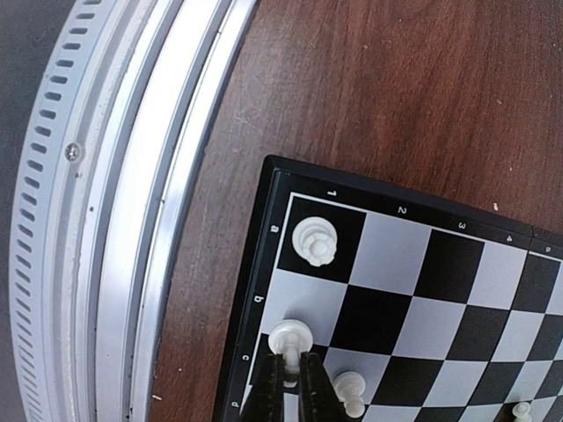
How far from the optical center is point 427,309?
0.404ft

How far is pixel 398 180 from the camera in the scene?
13.6 centimetres

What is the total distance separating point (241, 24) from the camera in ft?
0.438

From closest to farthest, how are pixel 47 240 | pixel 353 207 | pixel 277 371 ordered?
pixel 277 371, pixel 353 207, pixel 47 240

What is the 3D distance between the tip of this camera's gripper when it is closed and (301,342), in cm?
1.6

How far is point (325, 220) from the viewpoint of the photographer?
118mm

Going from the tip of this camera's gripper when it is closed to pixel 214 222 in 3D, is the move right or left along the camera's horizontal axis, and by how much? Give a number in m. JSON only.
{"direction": "left", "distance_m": 0.036}

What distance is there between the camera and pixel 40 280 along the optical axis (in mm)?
145

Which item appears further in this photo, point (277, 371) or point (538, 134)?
point (538, 134)

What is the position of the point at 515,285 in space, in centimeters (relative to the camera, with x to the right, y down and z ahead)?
(12.0, 4.0, 12.1)

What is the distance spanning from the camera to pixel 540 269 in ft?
0.393

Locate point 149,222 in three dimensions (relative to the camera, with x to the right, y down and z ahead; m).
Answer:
(-0.070, 0.007, 0.142)

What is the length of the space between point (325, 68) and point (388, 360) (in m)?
0.145

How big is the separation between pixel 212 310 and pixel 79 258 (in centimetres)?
8.6

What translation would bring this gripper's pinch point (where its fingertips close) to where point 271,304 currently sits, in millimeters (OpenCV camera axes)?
(-8, -13, 33)

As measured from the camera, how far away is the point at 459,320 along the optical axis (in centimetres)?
12.3

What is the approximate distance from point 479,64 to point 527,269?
115 mm

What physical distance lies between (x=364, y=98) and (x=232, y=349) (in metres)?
0.135

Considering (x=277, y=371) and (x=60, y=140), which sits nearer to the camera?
(x=277, y=371)

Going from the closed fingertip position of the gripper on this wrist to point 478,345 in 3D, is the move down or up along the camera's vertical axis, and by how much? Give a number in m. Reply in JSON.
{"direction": "down", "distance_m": 0.018}

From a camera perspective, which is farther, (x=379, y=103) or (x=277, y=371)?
(x=379, y=103)

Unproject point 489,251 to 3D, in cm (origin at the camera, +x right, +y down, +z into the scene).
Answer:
(9.8, 2.1, 12.1)

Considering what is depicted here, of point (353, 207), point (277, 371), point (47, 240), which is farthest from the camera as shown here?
point (47, 240)

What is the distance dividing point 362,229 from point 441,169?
0.055m

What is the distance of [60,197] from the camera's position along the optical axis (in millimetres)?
140

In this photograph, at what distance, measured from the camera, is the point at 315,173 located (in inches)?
4.79

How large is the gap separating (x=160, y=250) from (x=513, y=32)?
0.810 feet
